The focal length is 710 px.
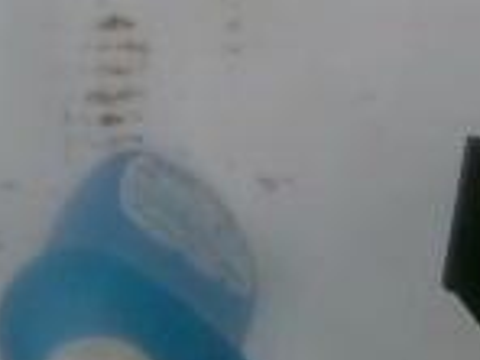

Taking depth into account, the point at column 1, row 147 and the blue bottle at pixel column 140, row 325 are 19 centimetres apart.
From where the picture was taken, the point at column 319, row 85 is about 33 centimetres away.
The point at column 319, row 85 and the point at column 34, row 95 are 13 centimetres apart.
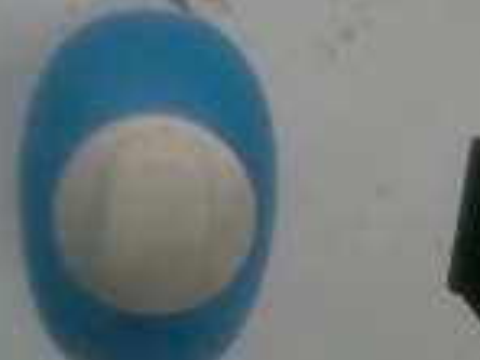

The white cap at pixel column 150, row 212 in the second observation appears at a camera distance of 10 centimetres.
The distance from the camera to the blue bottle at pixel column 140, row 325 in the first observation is 18 centimetres.
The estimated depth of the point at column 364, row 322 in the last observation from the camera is 33 centimetres.
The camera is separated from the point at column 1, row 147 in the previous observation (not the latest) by 33 centimetres.
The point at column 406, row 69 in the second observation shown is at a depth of 31 centimetres.
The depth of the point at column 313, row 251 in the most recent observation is 32 centimetres.
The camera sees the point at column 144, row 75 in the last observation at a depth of 13 centimetres.
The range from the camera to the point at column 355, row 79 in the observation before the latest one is 33 centimetres.
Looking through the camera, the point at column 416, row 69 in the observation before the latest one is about 33 centimetres away.
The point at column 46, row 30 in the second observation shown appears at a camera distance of 28 centimetres.
